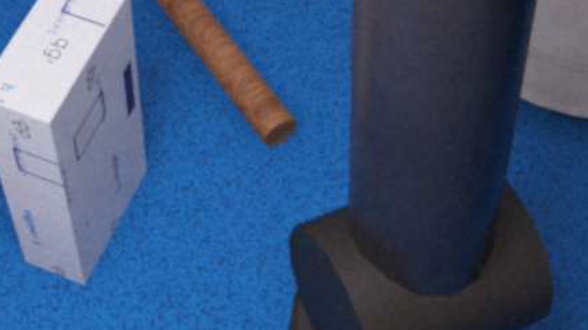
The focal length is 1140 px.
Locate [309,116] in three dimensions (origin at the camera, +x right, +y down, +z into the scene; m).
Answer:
(0.010, -0.032, 0.753)

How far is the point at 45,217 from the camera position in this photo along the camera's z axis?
0.620 meters

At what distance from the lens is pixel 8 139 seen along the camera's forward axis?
1.836 feet

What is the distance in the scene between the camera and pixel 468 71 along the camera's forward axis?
432 millimetres

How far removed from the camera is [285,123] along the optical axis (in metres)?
0.723

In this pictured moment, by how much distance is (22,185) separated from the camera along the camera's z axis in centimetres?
59.8

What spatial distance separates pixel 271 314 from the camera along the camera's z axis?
67.8 cm

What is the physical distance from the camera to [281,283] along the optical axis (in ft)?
2.261

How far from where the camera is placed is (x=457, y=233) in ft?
1.669

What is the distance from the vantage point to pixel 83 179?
607mm
